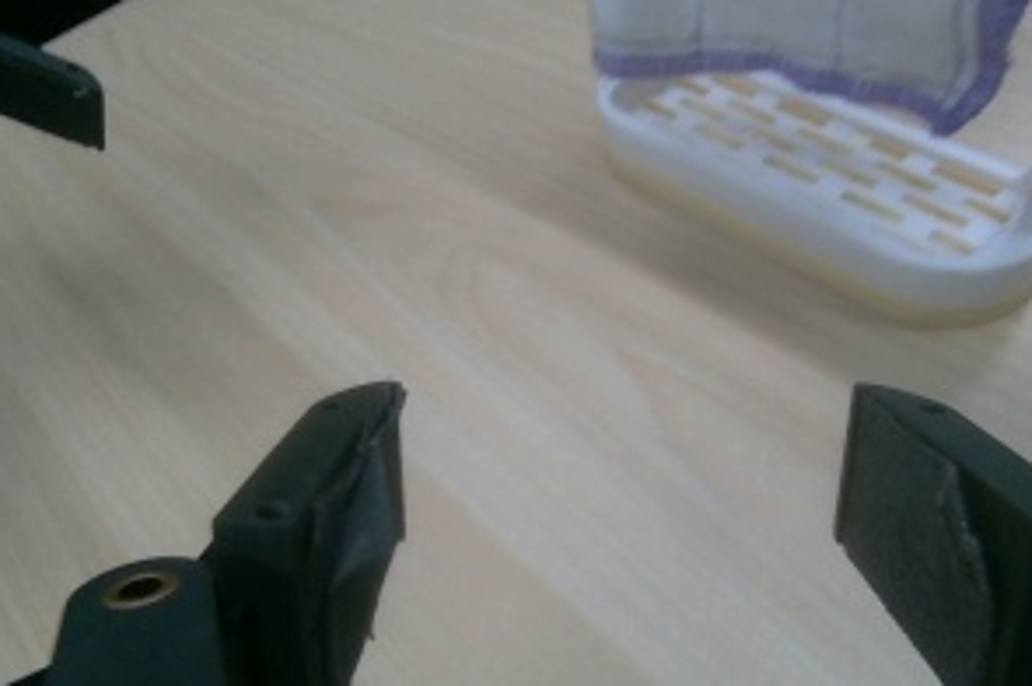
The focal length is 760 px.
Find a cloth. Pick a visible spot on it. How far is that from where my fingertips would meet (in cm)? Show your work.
Where the fingertips would meet: pixel (611, 426), depth: about 11.2 cm
Cloth: pixel (883, 33), depth: about 17.9 cm
Ahead = object depth - fingertip depth = 17.9 - 11.2 = 6.7 cm
Right of the fingertips: about 7.0 cm
Down from the fingertips: about -8.9 cm
Straight-line distance = sqrt(ahead^2 + right^2 + down^2) = sqrt(6.7^2 + 7.0^2 + (-8.9)^2) = 13.2 cm
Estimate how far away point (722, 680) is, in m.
0.180
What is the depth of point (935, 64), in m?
0.176
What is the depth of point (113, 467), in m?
0.253
